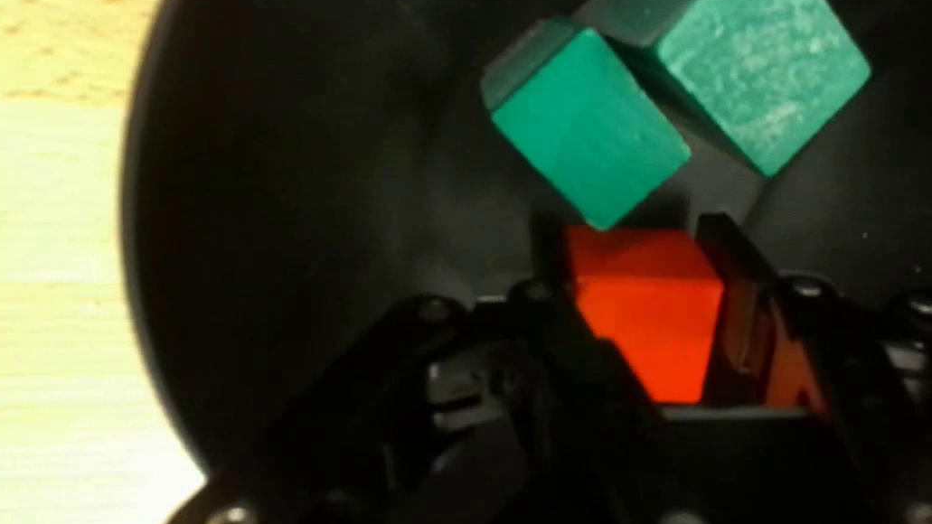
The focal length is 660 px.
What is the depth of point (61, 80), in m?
0.146
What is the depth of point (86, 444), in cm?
17.7
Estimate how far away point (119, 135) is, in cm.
15.1
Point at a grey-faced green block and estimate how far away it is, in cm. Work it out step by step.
Pixel: (574, 111)
Endpoints: (530, 163), (631, 76)
Span in pixels = √((631 − 530)² + (163 − 76)²) = 133 px
Physical span ≈ 2.4 cm
Depth = focal length × physical span ÷ span in pixels = 660 × 2.4 ÷ 133 = 11.9 cm
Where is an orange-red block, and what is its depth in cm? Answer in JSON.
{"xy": [650, 289], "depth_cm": 14.0}
